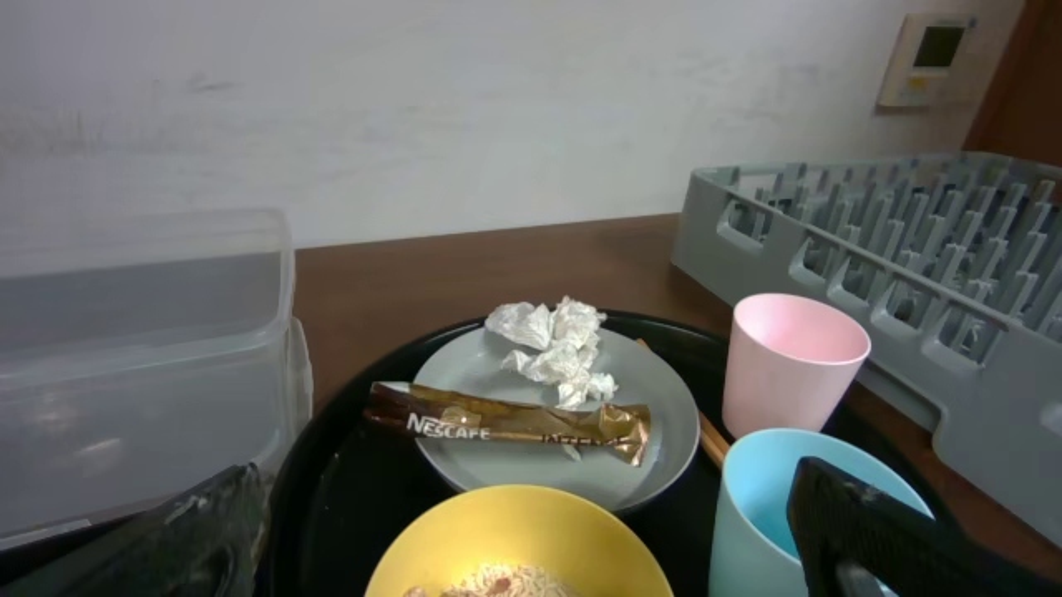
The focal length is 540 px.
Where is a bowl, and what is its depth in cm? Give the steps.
Pixel: (496, 523)
Edge pixels: (394, 540), (641, 540)
Span in pixels = 641 - 394 = 247 px
Real span ~ 10.6 cm
Distance = focal length * real span / span in pixels = 540 * 10.6 / 247 = 23.2 cm
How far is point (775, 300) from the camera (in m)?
0.351
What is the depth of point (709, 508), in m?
0.310
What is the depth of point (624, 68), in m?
0.633
